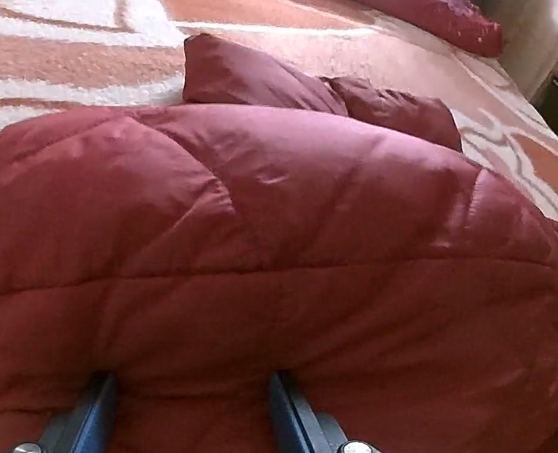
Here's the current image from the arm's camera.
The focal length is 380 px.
From the camera, how far is pixel (78, 2)?
[1] 384 mm [2] 659 mm
Answer:
1
Give me the range from the camera to the dark red quilted jacket near (241, 223).
[1] 57 mm [2] 115 mm
Answer:
2
What's the depth of pixel (129, 98) in this frame?
[1] 138 mm [2] 275 mm [3] 35 mm [4] 70 mm
Answer:
2
Pixel (153, 427) or pixel (332, 148): which one is nearer the camera?
[1] pixel (332, 148) [2] pixel (153, 427)
Answer:
2
For this image, determine the depth of pixel (58, 181).
[1] 188 mm [2] 61 mm [3] 330 mm [4] 108 mm
Answer:
4
Depth to pixel (263, 420), please.
[1] 186 mm [2] 109 mm
Answer:
2
Estimate the distance between the camera and pixel (217, 109).
[1] 74 mm [2] 143 mm [3] 38 mm [4] 278 mm
Answer:
2
How distant is the dark red quilted jacket near (241, 223) from pixel (332, 148)?
[1] 31 mm [2] 47 mm
Answer:
2
